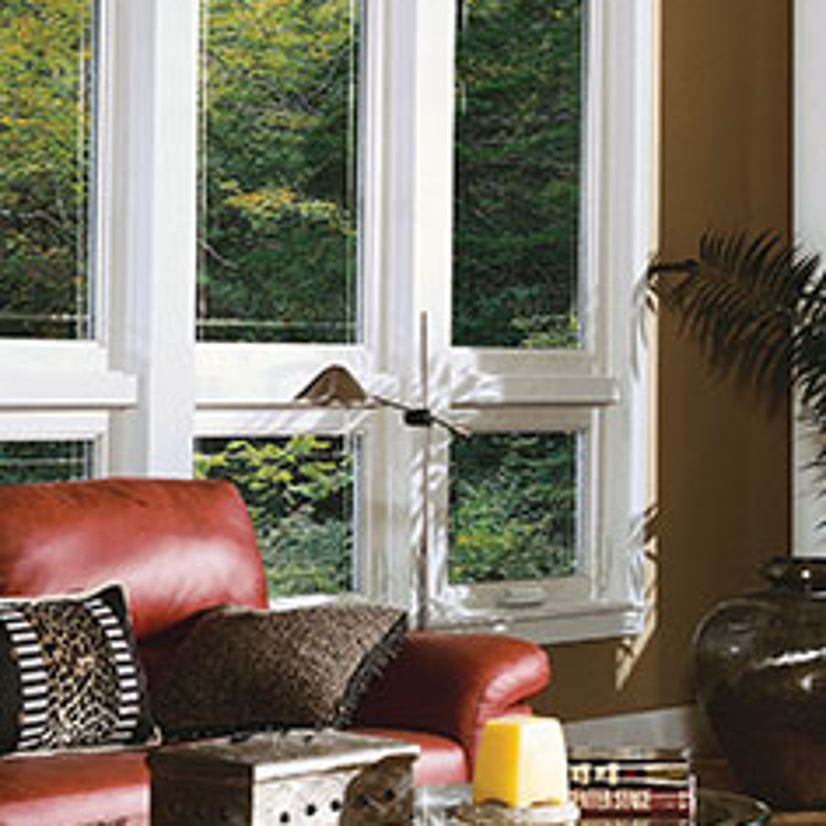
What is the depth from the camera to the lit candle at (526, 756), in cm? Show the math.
Opposite edges: (473, 761), (568, 761)
Actual size parallel to the image plane ~ 13.6 cm
Size in the image = 568 - 473 = 95 px
Focal length ~ 2850 px
Depth = focal length * actual size / size in the image = 2850 * 13.6 / 95 = 408.0 cm
